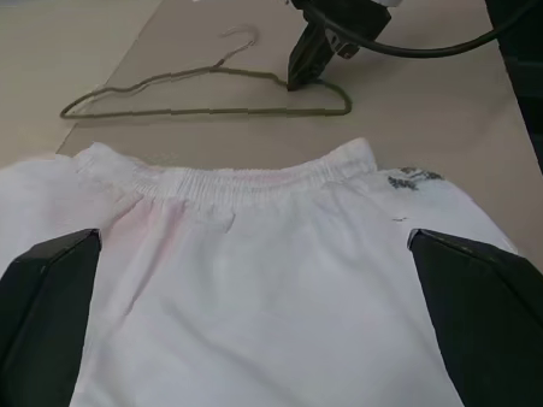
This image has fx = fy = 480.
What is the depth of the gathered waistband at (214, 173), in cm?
33.5
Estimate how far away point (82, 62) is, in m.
0.562
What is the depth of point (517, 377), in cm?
7.1
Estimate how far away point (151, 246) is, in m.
0.306
